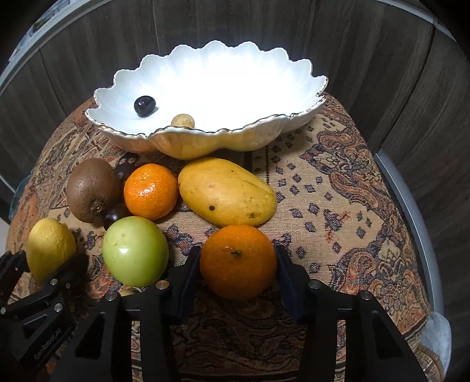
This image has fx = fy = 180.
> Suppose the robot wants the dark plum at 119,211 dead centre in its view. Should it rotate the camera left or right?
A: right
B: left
B
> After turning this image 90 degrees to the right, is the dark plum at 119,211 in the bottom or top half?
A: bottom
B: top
B
